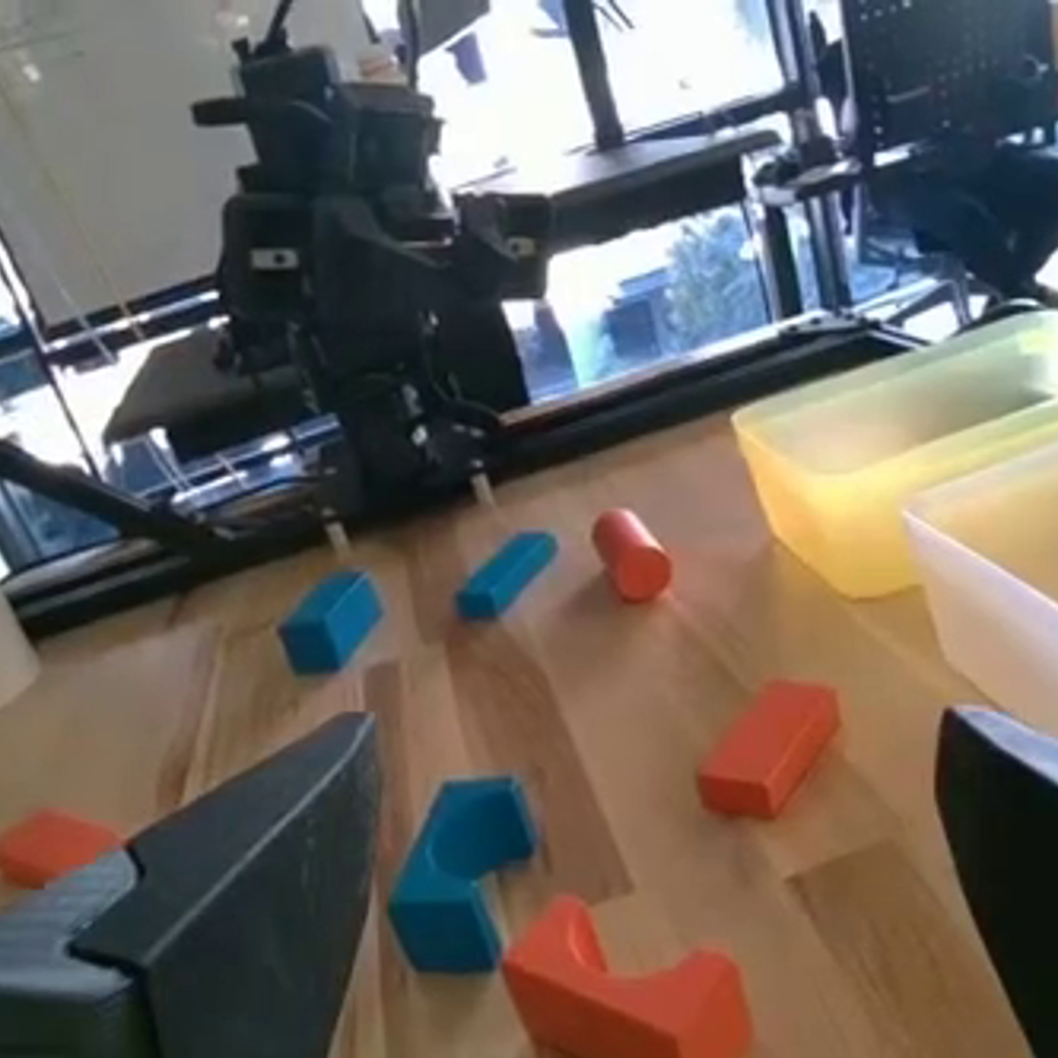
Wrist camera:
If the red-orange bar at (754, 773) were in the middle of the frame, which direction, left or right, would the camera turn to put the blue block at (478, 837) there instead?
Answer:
left
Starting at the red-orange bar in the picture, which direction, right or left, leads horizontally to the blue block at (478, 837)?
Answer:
left
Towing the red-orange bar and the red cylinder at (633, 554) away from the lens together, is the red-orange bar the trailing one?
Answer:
yes
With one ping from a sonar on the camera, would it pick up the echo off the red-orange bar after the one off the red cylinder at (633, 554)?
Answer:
no
